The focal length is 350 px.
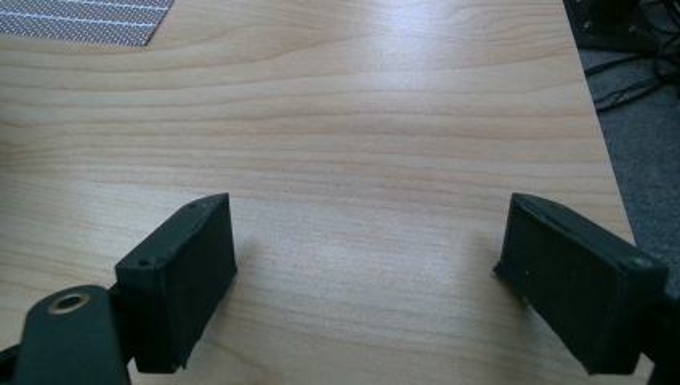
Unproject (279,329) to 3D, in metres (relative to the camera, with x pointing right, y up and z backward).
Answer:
(-0.016, -0.037, -0.095)

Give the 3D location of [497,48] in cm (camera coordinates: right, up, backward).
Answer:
(6.7, 6.1, -14.7)

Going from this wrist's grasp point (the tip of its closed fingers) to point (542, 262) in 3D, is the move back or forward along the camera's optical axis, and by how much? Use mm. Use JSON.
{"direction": "back", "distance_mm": 38}

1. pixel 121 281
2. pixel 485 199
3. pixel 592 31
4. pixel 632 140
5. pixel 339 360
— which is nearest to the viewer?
pixel 121 281

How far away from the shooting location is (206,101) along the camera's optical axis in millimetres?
134

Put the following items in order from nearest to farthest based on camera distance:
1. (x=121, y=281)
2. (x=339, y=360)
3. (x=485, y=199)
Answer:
1. (x=121, y=281)
2. (x=339, y=360)
3. (x=485, y=199)

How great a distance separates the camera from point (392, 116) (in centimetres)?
13.0

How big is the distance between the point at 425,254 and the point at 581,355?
0.149ft

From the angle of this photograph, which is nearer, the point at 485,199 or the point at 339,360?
the point at 339,360

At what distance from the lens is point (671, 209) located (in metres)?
0.84

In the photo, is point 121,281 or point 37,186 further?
point 37,186

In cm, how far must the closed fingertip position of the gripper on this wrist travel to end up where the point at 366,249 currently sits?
1.3

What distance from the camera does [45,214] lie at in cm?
11.1

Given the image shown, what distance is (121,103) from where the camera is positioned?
5.26 inches

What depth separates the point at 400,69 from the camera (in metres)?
0.14

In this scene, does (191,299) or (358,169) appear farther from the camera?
(358,169)

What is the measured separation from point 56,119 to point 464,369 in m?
0.16

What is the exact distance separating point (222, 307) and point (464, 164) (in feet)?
0.29

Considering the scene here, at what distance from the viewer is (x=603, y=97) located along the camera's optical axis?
3.329 ft

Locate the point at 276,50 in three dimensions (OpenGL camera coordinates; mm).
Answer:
(-27, 60, -147)

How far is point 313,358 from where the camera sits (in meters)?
0.09

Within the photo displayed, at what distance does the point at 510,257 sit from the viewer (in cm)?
8.7

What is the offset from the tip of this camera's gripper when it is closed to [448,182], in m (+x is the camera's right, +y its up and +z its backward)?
(0.027, 0.010, -0.004)

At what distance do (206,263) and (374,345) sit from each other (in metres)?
0.05

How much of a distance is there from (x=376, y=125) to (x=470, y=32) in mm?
68

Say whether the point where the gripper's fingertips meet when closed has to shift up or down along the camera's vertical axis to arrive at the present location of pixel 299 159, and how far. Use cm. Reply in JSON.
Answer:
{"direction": "up", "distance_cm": 1.8}

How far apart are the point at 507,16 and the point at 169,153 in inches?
6.12
